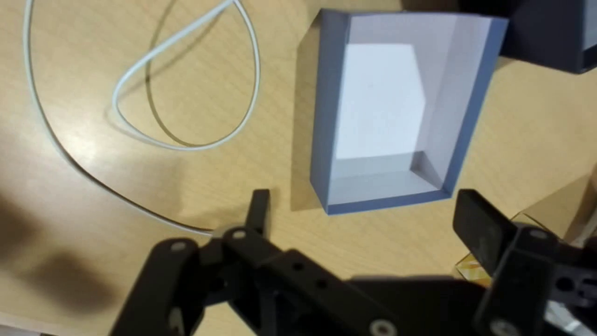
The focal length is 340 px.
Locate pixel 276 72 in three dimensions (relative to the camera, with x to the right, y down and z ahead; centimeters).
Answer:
(-1.9, -7.9, 27.8)

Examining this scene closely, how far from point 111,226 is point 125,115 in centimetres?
10.7

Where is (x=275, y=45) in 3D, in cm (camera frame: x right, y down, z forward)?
(-1.9, -9.6, 26.7)

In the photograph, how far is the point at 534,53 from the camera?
23.9cm

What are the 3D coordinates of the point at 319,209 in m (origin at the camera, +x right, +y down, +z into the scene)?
(0.020, 0.042, 0.359)

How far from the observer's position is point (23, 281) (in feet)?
1.009

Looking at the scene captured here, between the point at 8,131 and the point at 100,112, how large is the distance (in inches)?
2.49

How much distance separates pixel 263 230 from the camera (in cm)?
12.6

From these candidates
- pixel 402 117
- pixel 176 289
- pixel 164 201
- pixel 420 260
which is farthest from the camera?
pixel 420 260

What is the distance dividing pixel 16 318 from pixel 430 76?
44.8 centimetres

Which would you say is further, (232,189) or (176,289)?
(232,189)

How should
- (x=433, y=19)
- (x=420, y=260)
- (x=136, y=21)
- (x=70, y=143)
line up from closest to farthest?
(x=136, y=21) → (x=70, y=143) → (x=433, y=19) → (x=420, y=260)

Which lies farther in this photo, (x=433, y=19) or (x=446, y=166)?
(x=446, y=166)

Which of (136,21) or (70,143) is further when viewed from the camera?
(70,143)

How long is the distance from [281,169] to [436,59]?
0.561ft

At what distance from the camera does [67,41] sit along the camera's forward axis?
0.757 feet

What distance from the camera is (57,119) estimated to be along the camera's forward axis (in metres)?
0.252

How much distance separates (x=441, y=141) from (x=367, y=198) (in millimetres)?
89

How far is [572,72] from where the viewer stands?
22.0cm

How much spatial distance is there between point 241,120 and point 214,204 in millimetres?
87

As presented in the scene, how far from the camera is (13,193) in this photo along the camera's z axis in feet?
0.884

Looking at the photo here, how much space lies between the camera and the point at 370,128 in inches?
12.78

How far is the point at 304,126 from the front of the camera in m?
0.308
